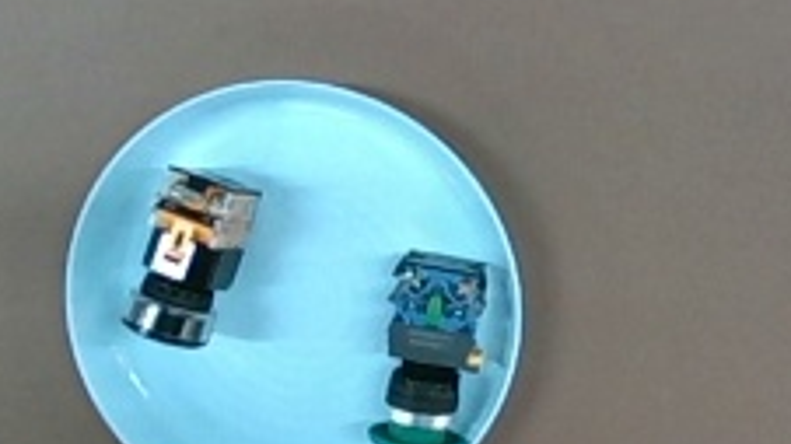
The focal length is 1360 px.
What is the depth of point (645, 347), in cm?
55.8
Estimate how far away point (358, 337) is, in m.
0.558
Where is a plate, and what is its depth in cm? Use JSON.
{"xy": [253, 421], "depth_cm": 56.6}
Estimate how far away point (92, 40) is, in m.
0.542
